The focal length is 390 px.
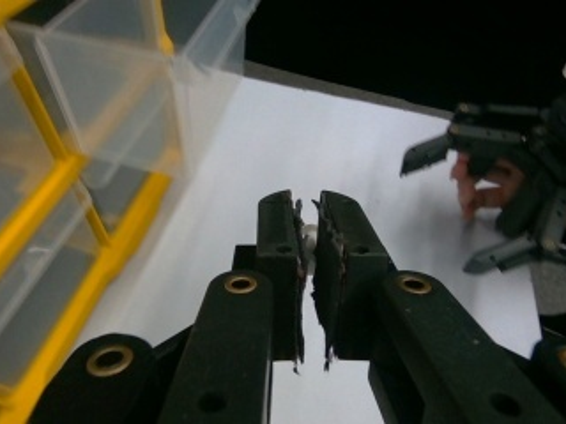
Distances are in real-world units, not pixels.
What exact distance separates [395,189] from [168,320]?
0.25m

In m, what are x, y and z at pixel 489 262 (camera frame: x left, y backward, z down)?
(-0.127, -0.241, 0.031)

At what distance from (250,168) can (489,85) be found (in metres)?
1.12

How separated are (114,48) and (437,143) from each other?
8.96 inches

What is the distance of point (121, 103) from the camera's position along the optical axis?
18.6 centimetres

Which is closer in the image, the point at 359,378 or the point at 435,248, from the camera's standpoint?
the point at 359,378

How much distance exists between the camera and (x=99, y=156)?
0.22 m

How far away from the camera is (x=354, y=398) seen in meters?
0.27

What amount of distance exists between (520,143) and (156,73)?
25.3 centimetres

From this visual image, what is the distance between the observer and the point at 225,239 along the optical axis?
342 millimetres

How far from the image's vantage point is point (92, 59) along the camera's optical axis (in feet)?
0.55

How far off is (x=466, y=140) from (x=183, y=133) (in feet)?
0.68

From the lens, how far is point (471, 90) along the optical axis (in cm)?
124.0

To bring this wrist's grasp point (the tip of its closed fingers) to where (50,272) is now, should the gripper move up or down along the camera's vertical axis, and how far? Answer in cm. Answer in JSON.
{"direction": "down", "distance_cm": 3.1}

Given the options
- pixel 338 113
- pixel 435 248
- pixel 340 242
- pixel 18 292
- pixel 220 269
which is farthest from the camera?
pixel 338 113

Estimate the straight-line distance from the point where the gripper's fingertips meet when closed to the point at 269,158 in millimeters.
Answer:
301

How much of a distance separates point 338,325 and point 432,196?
34.7 cm

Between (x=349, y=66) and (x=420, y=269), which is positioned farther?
(x=349, y=66)

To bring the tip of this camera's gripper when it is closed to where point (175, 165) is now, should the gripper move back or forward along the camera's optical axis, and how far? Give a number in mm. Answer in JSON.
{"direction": "forward", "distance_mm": 100}

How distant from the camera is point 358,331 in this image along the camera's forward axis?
82 mm

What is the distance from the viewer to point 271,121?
1.455ft

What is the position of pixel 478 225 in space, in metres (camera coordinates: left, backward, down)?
(-0.190, -0.379, 0.013)

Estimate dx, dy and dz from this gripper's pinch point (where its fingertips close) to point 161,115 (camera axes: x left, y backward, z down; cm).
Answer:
(6.5, -7.4, -5.5)

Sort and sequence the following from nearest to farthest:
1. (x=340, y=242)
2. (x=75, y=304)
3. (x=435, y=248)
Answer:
(x=340, y=242)
(x=75, y=304)
(x=435, y=248)

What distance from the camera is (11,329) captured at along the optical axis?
21.2 centimetres

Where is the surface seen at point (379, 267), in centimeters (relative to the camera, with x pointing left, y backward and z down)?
(-1.9, -7.8, 1.1)

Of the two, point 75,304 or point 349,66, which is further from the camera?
point 349,66
